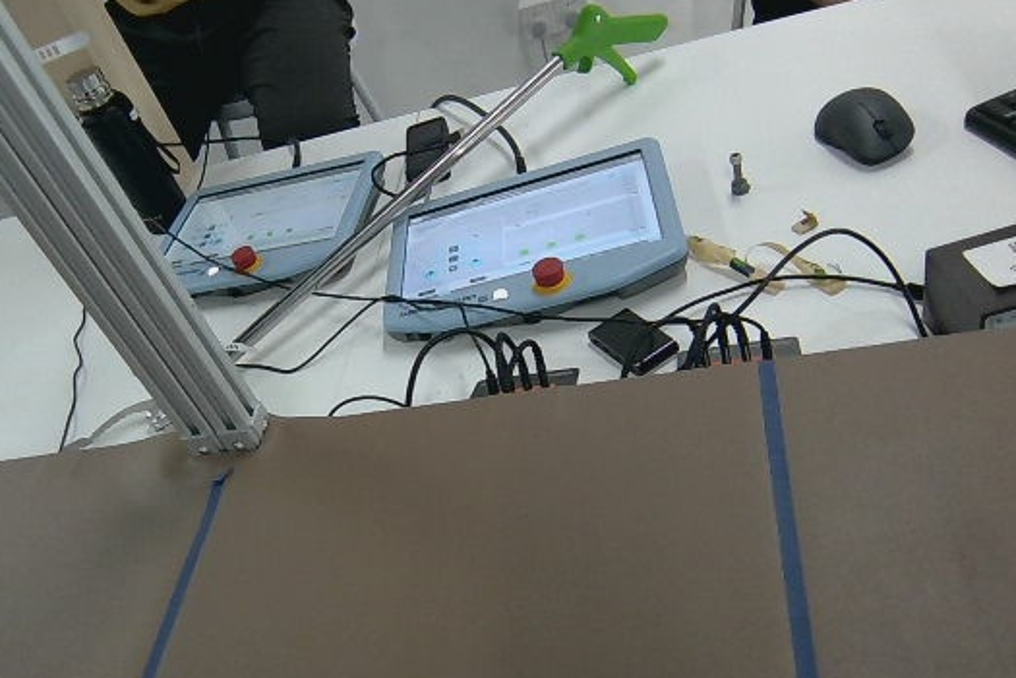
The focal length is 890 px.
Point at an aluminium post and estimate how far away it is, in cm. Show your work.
Location: (78, 217)
Edges: (21, 221), (104, 167)
Size in the image = √((104 - 21)² + (221 - 167)²) = 99 px
Actual size ≈ 6.3 cm
Depth = focal length · actual size / size in the image = 890 · 6.3 / 99 = 56.6 cm
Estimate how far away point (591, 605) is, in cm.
51.0
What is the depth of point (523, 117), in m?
1.130
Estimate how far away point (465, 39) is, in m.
2.389
